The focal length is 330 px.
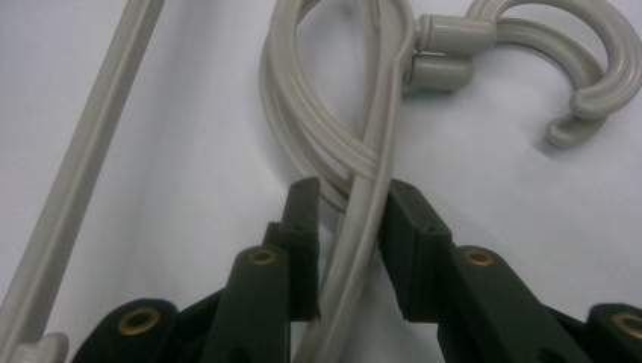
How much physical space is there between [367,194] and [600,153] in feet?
0.330

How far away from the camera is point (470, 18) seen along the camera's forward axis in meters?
0.120

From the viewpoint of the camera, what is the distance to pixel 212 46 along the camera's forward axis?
15.7 centimetres

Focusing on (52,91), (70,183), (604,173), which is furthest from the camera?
(52,91)

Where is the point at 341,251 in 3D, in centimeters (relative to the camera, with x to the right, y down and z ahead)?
(0.6, 1.9, 8.8)

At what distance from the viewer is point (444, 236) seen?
0.068 m

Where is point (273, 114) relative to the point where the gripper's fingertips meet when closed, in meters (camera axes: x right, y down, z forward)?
(-0.026, -0.031, 0.008)

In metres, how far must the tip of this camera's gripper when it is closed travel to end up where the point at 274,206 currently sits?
0.028

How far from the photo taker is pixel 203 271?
0.115 metres

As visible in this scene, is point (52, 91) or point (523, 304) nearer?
point (523, 304)

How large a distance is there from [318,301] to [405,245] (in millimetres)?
24

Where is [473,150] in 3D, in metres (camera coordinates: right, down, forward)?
(0.058, -0.012, 0.125)

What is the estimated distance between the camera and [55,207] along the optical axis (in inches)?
3.72

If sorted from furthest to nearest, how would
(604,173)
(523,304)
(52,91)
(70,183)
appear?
(52,91), (604,173), (70,183), (523,304)

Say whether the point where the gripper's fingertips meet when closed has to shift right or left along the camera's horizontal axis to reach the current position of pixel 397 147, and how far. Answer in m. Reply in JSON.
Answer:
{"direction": "right", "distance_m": 0.021}

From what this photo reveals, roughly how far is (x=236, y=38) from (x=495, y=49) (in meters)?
0.118

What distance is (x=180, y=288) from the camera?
0.113 m

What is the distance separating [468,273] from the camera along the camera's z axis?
0.061 m

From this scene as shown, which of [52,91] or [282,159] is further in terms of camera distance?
[52,91]

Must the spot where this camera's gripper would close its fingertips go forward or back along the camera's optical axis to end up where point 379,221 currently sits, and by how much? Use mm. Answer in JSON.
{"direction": "back", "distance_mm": 31}

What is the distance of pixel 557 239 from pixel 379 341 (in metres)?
0.069

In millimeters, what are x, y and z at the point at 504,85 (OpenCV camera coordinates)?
(76, -40, 136)

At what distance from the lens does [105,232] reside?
124 millimetres

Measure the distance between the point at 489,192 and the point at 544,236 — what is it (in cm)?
2.2

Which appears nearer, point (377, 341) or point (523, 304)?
point (523, 304)

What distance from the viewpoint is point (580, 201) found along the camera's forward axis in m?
0.114

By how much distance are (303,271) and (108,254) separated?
90 millimetres
